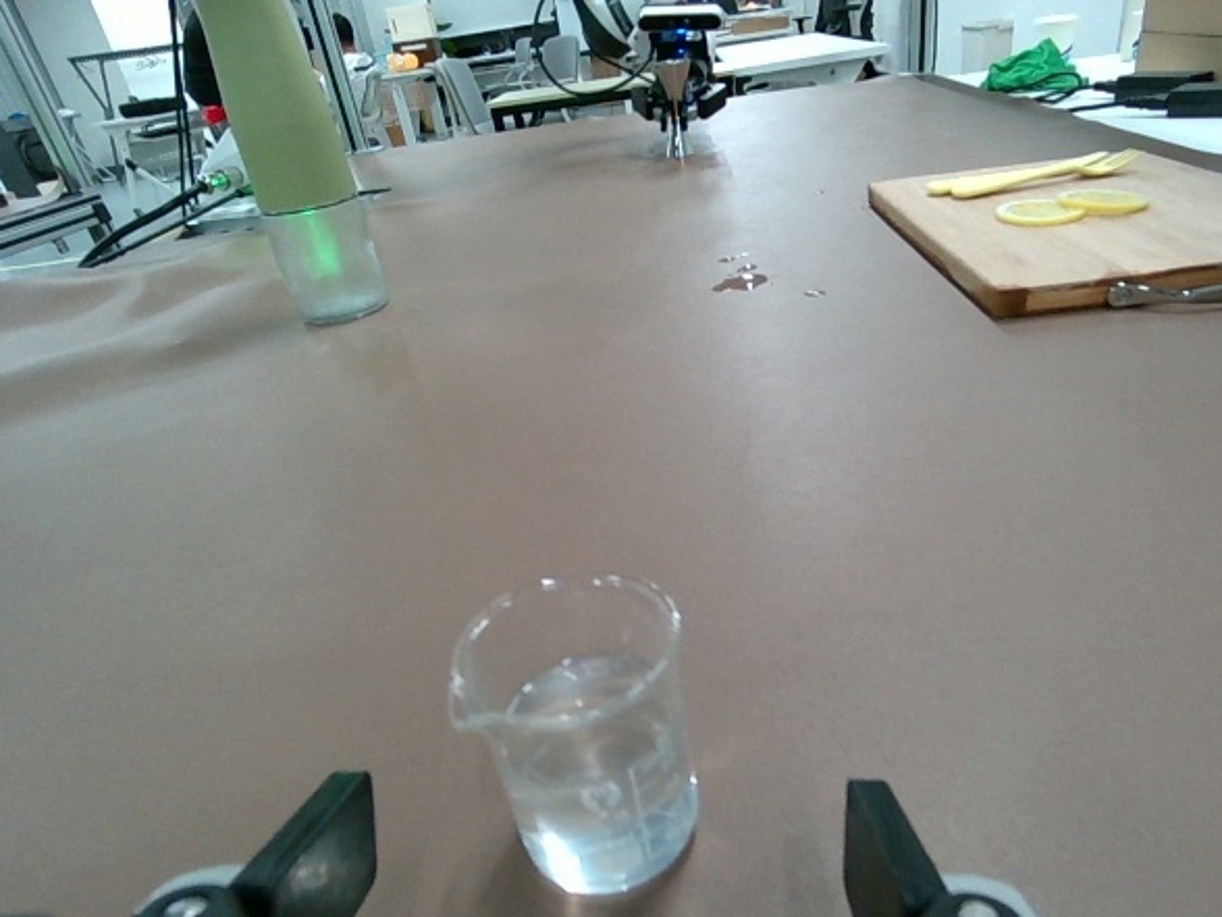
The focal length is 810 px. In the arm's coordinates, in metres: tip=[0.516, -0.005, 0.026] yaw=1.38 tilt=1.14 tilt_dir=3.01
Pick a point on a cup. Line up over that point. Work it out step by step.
Cup: pixel (576, 732)
Spot straight below the gripper: (617, 795)
Offset right in the picture ≈ -0.004 m
Offset up in the picture ≈ 0.002 m
Picture right, in the arm's axes = (cos(yaw), sin(yaw)) = (cos(1.38), sin(1.38)) = (0.190, 0.982)
Picture up, in the arm's axes = (-sin(yaw), cos(yaw)) = (-0.982, 0.190)
Move = offset right * picture right + offset up * picture up = -0.004 * (0.190, 0.982) + 0.002 * (-0.982, 0.190) = (-0.003, -0.004) m
Goal = tip + move = (0.516, -0.005) + (-0.003, -0.004) = (0.513, -0.009) m
Distance to move = sqrt((-0.003)^2 + (-0.004)^2) = 0.005 m
Lined up already (within 0.02 m)? 0.005 < 0.02, so yes
